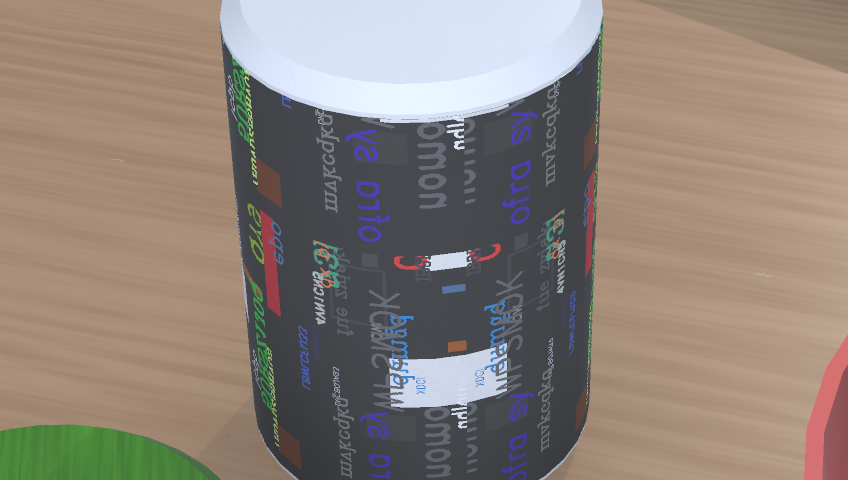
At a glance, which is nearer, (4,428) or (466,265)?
(466,265)

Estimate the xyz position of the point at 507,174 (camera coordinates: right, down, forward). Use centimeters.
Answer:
(1.6, -1.2, 40.9)

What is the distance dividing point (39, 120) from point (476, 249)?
0.203 meters

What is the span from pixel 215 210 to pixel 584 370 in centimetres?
12.5

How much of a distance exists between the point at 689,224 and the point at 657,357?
0.168ft

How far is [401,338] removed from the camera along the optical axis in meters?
0.428

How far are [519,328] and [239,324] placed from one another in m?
0.102

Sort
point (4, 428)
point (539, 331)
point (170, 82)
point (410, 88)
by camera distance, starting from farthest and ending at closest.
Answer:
point (170, 82), point (4, 428), point (539, 331), point (410, 88)

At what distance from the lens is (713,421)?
48.5 centimetres

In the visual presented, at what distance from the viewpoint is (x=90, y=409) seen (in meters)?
0.493

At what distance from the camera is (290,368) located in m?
0.447

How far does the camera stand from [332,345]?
0.434 metres

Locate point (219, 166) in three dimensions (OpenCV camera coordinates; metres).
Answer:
(-0.053, -0.019, 0.565)

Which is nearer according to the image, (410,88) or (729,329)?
(410,88)

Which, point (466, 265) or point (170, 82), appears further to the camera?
point (170, 82)

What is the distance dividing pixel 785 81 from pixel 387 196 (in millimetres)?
214

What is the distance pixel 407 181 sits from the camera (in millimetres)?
405

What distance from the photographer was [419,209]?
409mm

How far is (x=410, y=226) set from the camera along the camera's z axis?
411mm

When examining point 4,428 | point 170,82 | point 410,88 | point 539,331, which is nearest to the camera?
point 410,88

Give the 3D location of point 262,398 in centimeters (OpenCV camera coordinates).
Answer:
(-3.4, 3.4, 46.6)

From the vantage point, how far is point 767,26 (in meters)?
0.612

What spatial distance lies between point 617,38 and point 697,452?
0.546ft
